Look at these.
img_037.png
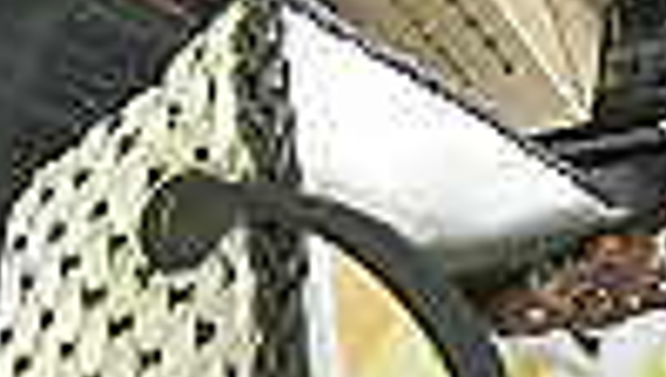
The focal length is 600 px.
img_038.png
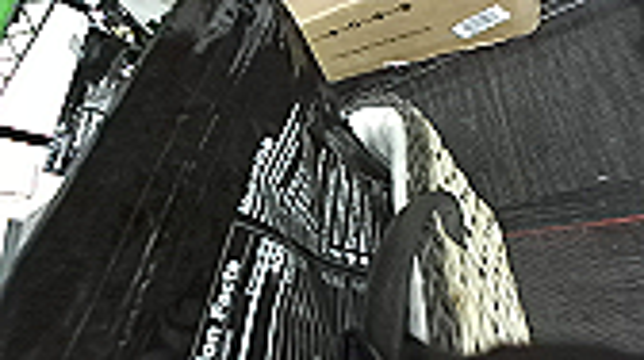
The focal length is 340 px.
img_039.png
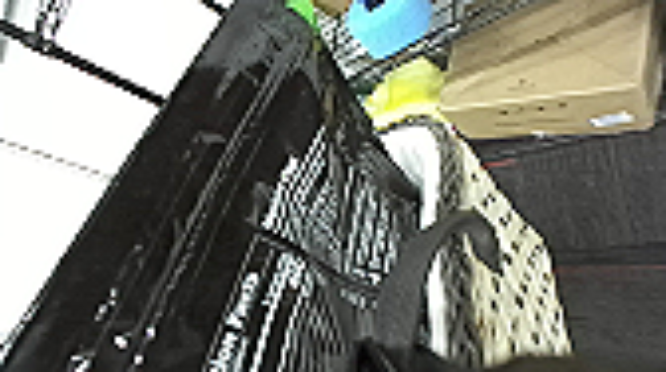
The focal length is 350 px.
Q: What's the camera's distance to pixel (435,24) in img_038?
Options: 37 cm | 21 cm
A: 37 cm
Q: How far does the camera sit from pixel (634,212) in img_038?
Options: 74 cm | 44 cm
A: 44 cm
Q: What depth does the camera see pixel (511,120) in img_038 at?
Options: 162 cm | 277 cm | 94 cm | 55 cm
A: 55 cm
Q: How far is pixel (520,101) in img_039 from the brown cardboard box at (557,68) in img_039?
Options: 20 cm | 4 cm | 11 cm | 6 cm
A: 6 cm
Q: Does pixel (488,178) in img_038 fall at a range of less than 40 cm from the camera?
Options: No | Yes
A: No
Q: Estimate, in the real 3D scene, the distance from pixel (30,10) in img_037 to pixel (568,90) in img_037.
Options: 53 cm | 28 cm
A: 53 cm
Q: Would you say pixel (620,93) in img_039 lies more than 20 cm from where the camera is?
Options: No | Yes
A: Yes
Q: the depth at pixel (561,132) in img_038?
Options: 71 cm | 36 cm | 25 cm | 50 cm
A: 50 cm
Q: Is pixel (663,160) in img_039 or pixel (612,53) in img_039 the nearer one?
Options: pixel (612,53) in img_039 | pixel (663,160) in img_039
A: pixel (612,53) in img_039
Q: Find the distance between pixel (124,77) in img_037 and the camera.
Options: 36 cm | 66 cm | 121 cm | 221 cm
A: 66 cm
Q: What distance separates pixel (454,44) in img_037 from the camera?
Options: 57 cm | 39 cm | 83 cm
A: 57 cm
